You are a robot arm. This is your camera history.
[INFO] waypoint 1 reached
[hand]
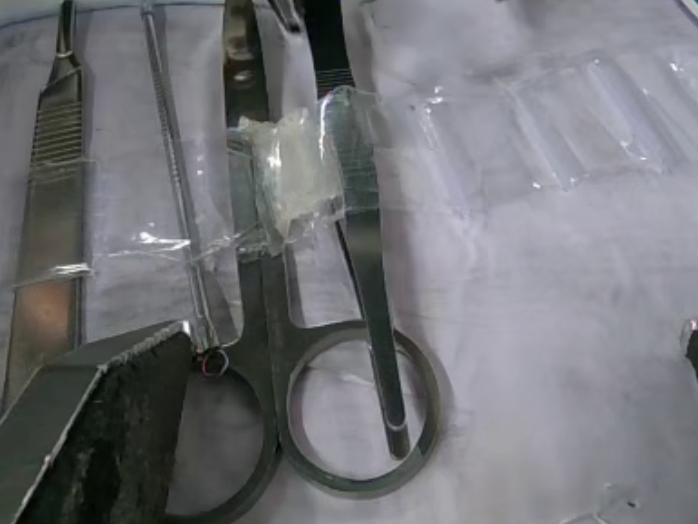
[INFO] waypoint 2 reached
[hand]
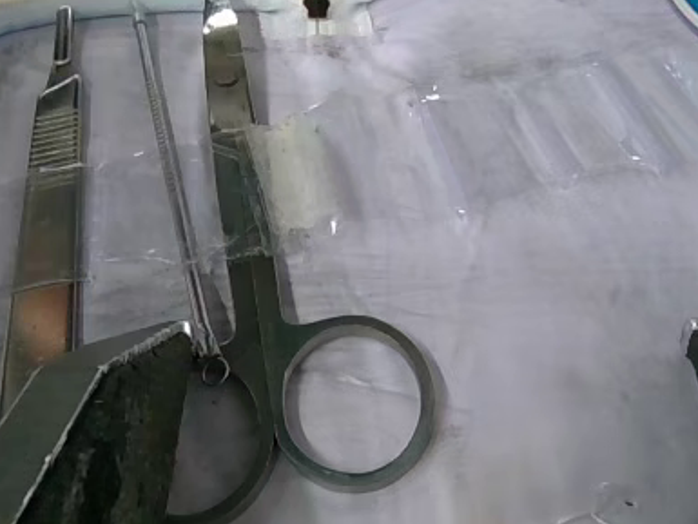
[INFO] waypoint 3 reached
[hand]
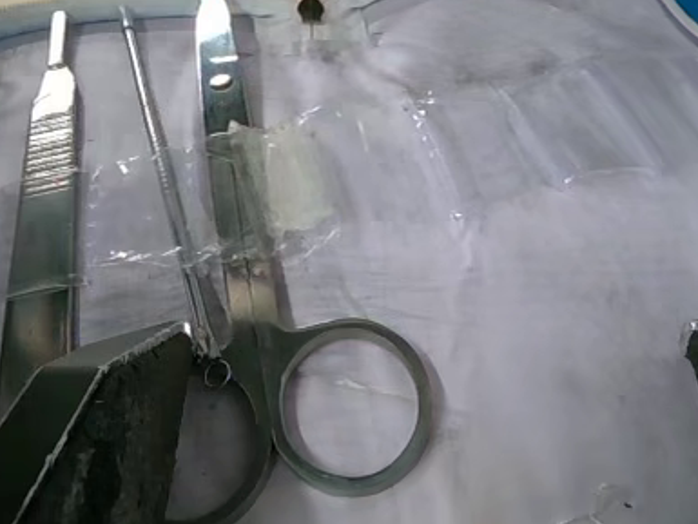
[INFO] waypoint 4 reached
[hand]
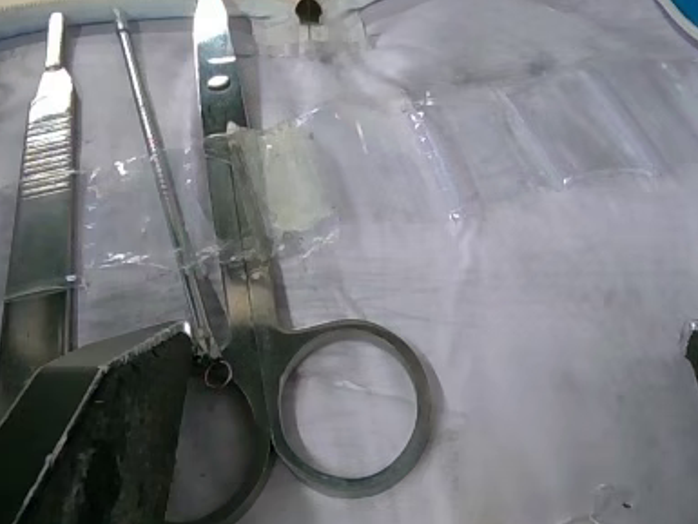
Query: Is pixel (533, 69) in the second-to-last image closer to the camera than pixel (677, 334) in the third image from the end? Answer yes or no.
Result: No.
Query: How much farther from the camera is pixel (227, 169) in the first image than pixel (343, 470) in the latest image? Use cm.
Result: 4 cm.
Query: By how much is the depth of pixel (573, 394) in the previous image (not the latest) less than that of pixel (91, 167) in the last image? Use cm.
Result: 4 cm.
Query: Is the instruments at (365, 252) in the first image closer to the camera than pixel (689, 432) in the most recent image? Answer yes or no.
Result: No.
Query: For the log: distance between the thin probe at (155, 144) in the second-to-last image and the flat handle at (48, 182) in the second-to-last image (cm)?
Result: 2 cm.
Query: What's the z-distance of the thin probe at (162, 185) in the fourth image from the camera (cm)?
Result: 13 cm.
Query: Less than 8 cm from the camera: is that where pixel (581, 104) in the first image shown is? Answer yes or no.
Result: No.
